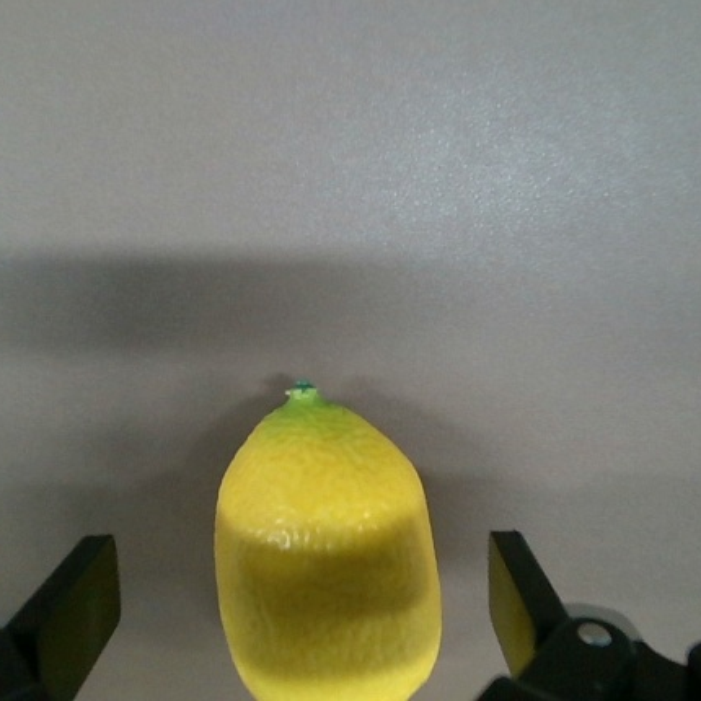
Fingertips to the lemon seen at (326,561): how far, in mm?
approx 14mm
